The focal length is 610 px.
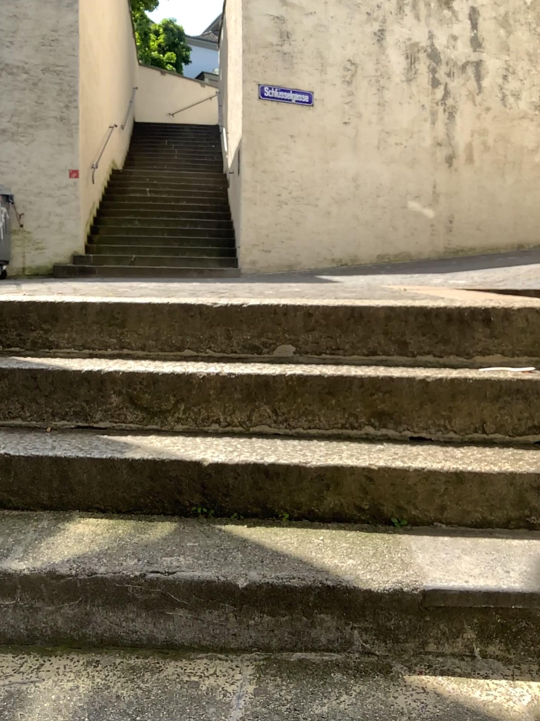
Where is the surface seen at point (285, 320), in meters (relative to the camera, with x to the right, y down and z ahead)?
(0.05, -0.13, 1.96)

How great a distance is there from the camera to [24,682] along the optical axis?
113 centimetres

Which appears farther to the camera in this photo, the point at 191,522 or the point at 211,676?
the point at 191,522

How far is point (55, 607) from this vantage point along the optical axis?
1.24 metres

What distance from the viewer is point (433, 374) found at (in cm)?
171

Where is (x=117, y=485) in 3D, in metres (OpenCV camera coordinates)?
(-0.38, 0.31, 1.51)

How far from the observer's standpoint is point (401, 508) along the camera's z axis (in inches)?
57.4

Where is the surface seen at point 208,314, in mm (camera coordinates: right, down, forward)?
(-200, -148, 1986)

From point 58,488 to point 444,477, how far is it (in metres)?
0.94

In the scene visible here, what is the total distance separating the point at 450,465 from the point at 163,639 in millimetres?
751

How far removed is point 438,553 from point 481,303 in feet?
2.92

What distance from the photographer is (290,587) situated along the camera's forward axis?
1.20 meters

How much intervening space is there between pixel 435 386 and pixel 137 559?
3.01 feet

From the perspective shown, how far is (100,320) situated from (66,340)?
0.43ft

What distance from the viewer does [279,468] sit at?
1.47 metres

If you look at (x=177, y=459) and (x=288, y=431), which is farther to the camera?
(x=288, y=431)

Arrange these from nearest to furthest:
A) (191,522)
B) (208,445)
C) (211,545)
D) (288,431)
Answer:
(211,545) → (191,522) → (208,445) → (288,431)

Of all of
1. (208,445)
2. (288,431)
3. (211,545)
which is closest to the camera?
(211,545)

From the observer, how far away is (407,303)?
192 cm

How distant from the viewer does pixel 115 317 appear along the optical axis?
6.61 ft

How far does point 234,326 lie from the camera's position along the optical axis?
6.50ft

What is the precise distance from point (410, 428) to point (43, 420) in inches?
41.4

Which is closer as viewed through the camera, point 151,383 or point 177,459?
point 177,459
